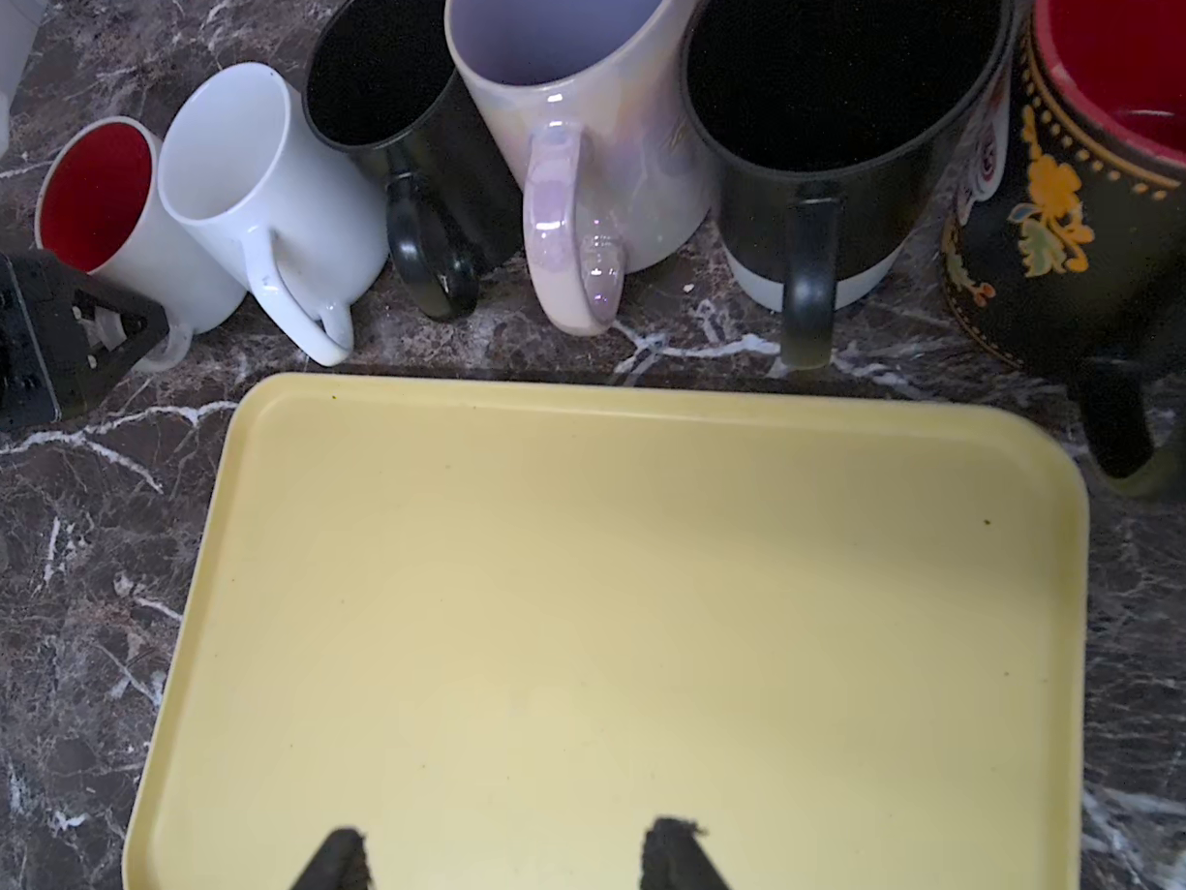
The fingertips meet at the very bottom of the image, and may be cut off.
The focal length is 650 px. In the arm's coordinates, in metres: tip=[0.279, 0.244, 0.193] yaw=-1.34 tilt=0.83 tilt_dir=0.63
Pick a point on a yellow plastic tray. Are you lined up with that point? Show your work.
Yellow plastic tray: at (583, 616)
Where the gripper would land if it went straight down: (676, 749)
Gap right in the picture: about -0.036 m
Gap up in the picture: about 0.049 m
Picture right, in the arm's axes = (cos(yaw), sin(yaw)) = (cos(-1.34), sin(-1.34)) = (0.229, -0.973)
Picture up, in the arm's axes = (-sin(yaw), cos(yaw)) = (0.973, 0.229)
Move = gap right * picture right + gap up * picture up = -0.036 * (0.229, -0.973) + 0.049 * (0.973, 0.229) = (0.039, 0.046) m
New position = tip + move = (0.279, 0.244) + (0.039, 0.046) = (0.318, 0.290) m
Length of the move = sqrt(0.039^2 + 0.046^2) = 0.060 m
Lined up (within 0.02 m)? 0.060 >= 0.02, so no
